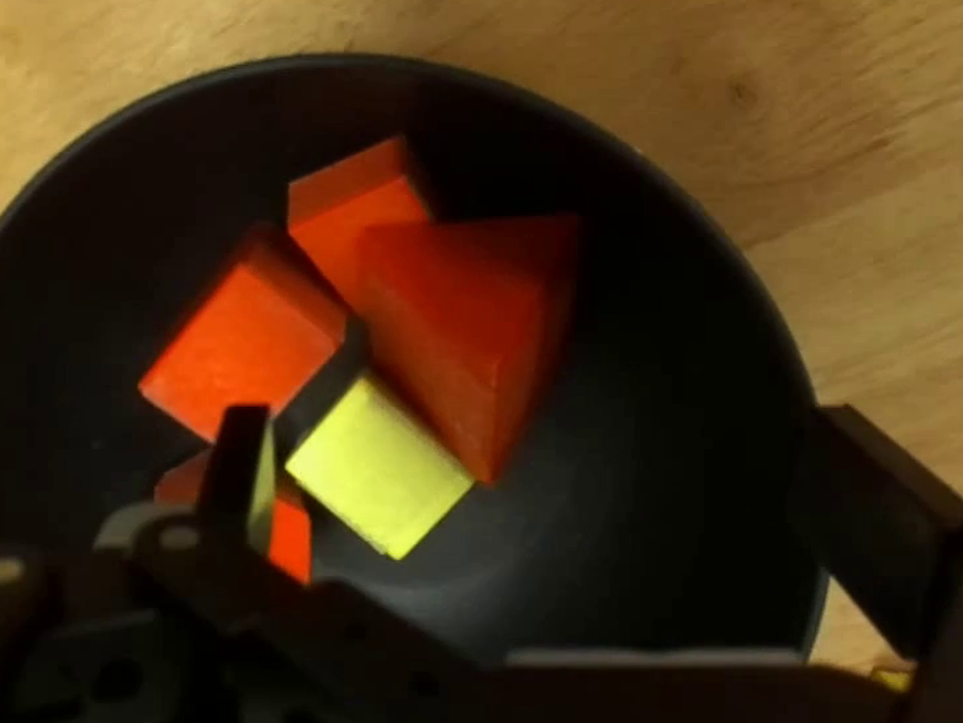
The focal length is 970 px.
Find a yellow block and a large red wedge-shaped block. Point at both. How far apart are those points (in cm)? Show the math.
Yellow block: pixel (382, 469), depth ~ 21.3 cm
Large red wedge-shaped block: pixel (464, 314), depth ~ 19.1 cm
Gap across the image ~ 3.7 cm
Depth gap = 21.3 - 19.1 = 2.2 cm
Total distance = sqrt(gap across the image**2 + depth gap**2) = sqrt(3.7**2 + 2.2**2) = 4.3 cm
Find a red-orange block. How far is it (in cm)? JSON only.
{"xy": [249, 343], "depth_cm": 20.5}
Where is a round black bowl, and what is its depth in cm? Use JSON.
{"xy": [683, 314], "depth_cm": 19.3}
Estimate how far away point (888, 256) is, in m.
0.213
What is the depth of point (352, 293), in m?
0.204
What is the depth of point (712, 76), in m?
0.211
